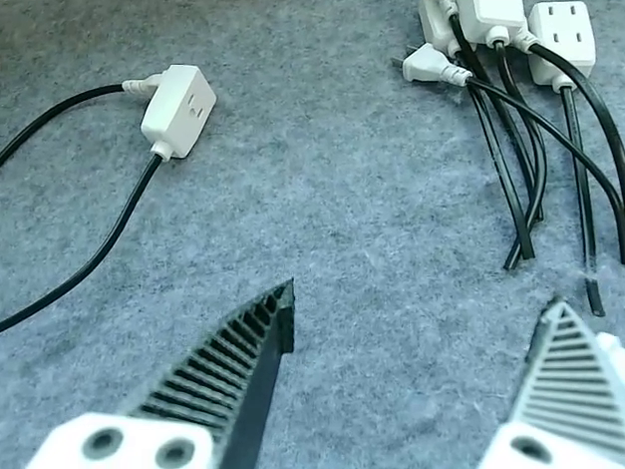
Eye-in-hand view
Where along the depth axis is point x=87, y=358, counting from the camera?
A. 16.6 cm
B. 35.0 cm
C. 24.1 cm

C.

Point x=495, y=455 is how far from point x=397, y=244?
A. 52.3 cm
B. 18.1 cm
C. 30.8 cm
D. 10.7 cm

B.

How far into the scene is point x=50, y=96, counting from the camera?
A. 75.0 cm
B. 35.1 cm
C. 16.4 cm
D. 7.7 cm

B.

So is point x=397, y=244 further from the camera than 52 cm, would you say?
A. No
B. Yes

A.

